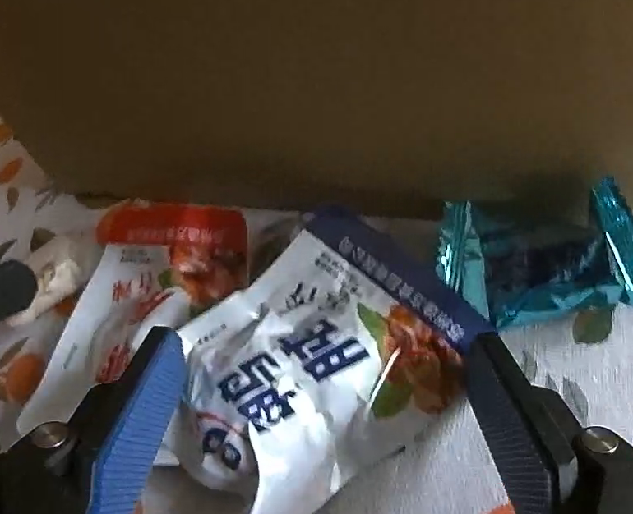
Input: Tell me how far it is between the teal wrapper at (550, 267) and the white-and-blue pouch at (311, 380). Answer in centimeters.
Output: Around 7 cm.
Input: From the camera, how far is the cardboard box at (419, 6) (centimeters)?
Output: 9 cm.
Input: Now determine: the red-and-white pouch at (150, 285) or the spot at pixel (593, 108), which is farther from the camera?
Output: The red-and-white pouch at (150, 285) is further away.
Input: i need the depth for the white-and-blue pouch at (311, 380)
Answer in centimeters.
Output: It's 12 cm away.
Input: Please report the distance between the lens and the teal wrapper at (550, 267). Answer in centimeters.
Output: It's roughly 12 cm from the lens.
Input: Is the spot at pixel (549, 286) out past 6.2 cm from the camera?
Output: Yep
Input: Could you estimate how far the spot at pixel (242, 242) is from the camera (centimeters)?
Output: Approximately 16 cm.
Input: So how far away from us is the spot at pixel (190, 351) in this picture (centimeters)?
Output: Looks like 13 cm.
